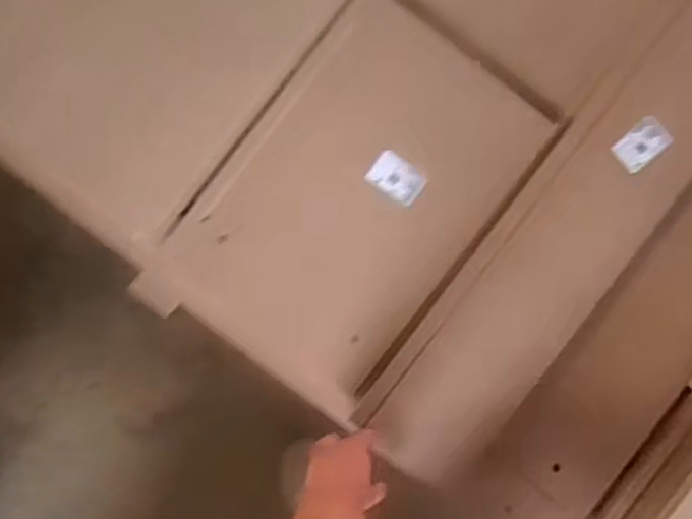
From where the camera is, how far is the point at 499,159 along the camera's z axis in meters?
0.84

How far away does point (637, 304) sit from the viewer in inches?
31.99

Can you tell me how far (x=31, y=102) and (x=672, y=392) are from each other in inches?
32.90

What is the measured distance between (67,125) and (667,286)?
73.0 cm

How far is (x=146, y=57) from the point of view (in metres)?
0.88

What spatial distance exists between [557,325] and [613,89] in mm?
286

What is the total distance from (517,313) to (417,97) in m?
0.29

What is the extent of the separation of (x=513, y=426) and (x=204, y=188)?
462 mm

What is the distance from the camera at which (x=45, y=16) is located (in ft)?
2.94

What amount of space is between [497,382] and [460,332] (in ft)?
0.24

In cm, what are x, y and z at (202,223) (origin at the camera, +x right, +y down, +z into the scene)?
(-16.7, -4.0, 83.1)

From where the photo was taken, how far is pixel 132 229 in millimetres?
815

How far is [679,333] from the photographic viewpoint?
2.682 ft

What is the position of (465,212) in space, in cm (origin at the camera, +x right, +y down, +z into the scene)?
(14.6, -5.5, 84.0)

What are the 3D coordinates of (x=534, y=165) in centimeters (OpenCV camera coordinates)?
(22.5, -10.9, 82.3)

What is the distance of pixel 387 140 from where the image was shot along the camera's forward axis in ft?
2.79

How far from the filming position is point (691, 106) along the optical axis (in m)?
0.80

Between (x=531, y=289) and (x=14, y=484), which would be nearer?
(x=531, y=289)

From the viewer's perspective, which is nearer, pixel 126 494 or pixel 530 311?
pixel 530 311

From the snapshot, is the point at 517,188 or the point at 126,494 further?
the point at 126,494

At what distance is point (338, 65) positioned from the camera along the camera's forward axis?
0.85m
